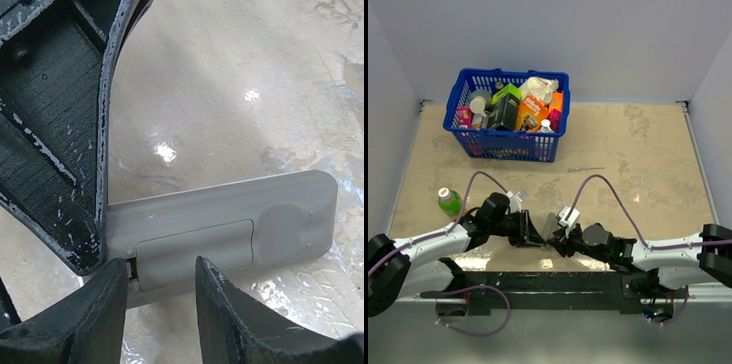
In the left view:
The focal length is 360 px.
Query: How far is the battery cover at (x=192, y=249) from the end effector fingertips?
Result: Looks like 1.8 centimeters.
